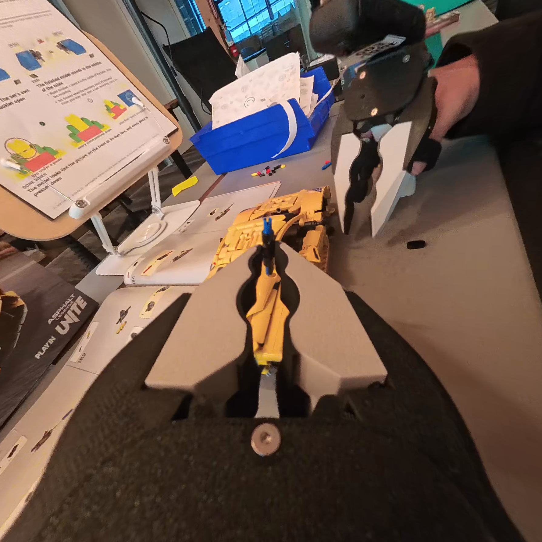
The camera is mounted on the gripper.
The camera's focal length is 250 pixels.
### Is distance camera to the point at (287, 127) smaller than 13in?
No

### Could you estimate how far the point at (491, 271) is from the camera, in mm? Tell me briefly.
The point at (491, 271) sits 192mm from the camera.

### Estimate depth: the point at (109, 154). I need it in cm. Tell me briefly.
The range from the camera to the point at (109, 154) is 38.9cm.

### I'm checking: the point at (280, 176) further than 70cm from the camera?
No

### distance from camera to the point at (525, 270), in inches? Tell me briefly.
Looking through the camera, the point at (525, 270) is about 7.2in away.

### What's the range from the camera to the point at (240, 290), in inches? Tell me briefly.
From the viewpoint of this photo, the point at (240, 290) is 3.8in away.

